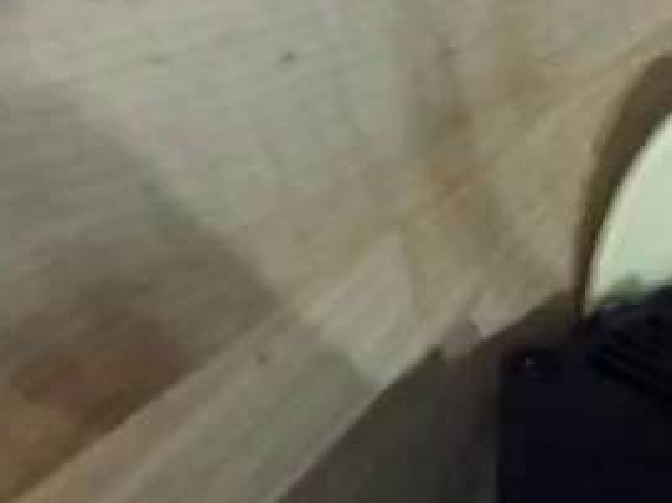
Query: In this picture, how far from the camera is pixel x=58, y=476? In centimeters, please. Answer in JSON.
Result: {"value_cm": 11.2}
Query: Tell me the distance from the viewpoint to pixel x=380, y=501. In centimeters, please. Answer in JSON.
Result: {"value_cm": 15.2}
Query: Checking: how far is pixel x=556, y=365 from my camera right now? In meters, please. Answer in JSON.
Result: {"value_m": 0.156}
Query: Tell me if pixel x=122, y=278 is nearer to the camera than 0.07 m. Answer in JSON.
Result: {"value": false}
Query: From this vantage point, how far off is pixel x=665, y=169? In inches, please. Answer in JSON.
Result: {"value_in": 7.3}
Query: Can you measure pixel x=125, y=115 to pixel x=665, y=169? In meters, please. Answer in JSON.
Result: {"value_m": 0.120}
